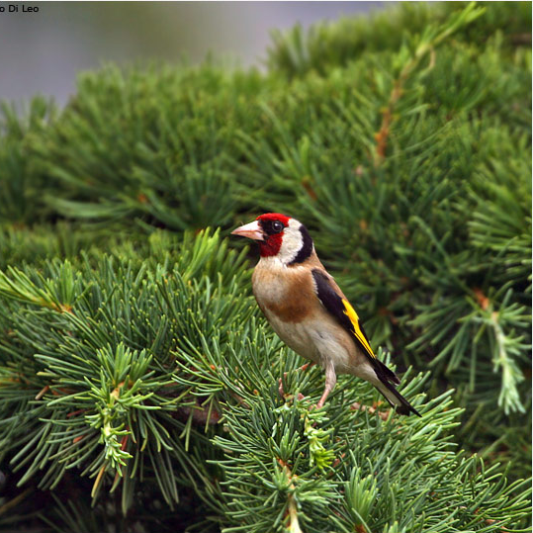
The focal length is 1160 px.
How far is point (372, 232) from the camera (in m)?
0.584
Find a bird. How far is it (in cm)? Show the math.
Position in the image: (312, 309)
Edge pixels: (253, 222), (399, 413)
Size in pixels = sqrt((399 - 253)^2 + (413 - 222)^2) = 240 px
True size ≈ 11.0 cm
Depth = focal length * true size / size in pixels = 1160 * 11.0 / 240 = 53.2 cm
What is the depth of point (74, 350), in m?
0.487
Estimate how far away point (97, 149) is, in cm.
66.5
